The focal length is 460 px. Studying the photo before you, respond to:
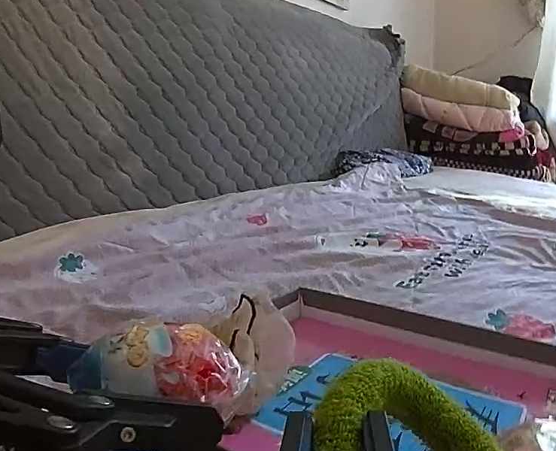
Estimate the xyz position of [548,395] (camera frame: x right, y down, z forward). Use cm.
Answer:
(20.1, 12.2, 28.5)

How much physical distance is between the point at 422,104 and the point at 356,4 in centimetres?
57.6

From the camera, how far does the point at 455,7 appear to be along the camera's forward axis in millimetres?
2571

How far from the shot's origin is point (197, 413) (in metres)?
0.148

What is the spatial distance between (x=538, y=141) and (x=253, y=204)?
66.45 inches

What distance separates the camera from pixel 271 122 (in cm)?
125.1

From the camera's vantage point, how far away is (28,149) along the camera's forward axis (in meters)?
0.735

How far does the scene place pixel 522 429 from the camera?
179 mm

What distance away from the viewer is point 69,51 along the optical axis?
788 mm

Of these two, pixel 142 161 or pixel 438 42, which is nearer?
pixel 142 161

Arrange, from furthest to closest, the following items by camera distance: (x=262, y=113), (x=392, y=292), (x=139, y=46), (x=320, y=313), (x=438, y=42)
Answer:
(x=438, y=42) > (x=262, y=113) > (x=139, y=46) > (x=392, y=292) > (x=320, y=313)

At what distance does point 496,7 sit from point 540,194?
5.825 ft

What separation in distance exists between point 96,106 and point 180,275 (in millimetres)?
509

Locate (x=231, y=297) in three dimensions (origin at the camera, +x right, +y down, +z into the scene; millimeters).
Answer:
(-48, 72, 463)

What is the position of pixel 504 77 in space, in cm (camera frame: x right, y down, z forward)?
(131.2, -94.5, 245.4)

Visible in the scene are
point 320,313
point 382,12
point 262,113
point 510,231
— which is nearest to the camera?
point 320,313

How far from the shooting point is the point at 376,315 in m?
0.402

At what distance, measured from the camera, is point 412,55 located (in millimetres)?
2453

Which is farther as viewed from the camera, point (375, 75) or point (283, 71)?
point (375, 75)

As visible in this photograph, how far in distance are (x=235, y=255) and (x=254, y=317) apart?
293mm

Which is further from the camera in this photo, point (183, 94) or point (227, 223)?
point (183, 94)

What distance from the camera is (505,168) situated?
1780 millimetres

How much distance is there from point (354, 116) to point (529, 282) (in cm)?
116.6
